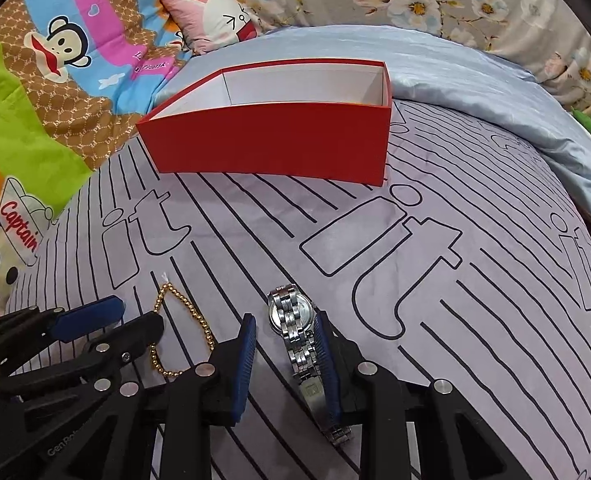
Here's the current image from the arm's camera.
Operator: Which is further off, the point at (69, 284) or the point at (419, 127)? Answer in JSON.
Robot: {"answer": "point at (419, 127)"}
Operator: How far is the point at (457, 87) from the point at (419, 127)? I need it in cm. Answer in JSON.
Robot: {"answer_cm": 15.3}
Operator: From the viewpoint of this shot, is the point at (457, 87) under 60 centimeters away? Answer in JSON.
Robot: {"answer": true}
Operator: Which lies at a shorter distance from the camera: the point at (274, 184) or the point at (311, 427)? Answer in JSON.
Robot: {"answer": "point at (311, 427)"}
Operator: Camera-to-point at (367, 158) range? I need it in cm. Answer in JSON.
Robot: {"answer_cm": 17.2}
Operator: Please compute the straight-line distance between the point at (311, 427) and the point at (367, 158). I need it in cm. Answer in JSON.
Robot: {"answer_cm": 17.0}
